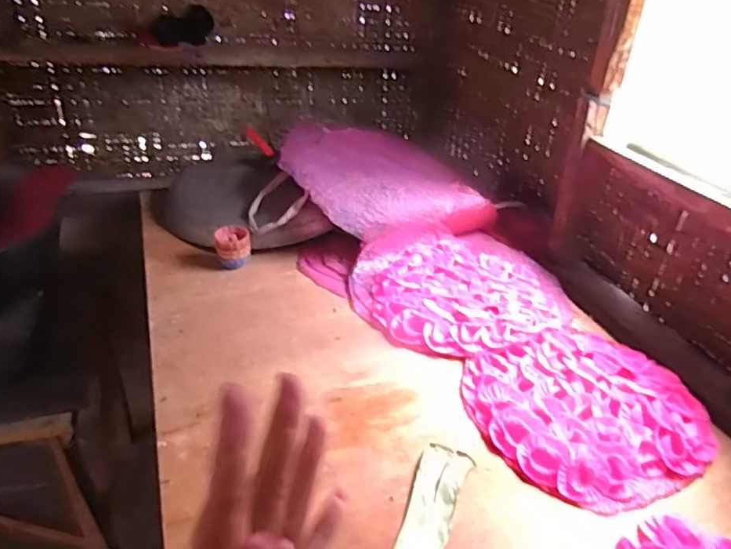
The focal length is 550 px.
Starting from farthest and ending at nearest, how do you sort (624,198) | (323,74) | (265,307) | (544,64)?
1. (323,74)
2. (544,64)
3. (624,198)
4. (265,307)

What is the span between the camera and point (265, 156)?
1.183m

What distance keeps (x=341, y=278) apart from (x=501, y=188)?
0.636m

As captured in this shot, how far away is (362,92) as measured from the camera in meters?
1.675

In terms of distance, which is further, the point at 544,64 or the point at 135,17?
the point at 135,17

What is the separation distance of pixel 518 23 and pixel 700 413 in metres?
0.966

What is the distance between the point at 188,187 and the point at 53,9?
63.6 centimetres

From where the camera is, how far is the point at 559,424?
2.402ft

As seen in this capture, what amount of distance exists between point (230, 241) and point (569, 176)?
0.677 meters

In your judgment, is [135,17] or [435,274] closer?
[435,274]

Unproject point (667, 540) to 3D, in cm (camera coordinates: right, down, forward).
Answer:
(33.6, 29.7, 61.0)

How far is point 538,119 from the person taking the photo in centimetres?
128.0

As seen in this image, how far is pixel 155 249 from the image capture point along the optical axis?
3.424ft

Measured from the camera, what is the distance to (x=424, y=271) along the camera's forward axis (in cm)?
101.2

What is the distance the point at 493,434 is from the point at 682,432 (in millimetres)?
252

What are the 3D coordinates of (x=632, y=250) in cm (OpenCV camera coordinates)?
(52.1, -4.7, 106.8)

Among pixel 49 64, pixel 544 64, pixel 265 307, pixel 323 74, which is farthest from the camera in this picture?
pixel 323 74

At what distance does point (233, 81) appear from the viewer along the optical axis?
154.5 cm

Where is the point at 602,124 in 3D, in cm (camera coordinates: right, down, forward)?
(45.0, -28.4, 103.6)

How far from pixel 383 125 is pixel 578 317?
3.263 feet

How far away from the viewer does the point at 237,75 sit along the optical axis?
5.055 ft

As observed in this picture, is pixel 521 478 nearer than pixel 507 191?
Yes

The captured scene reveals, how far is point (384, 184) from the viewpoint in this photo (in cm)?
109.5
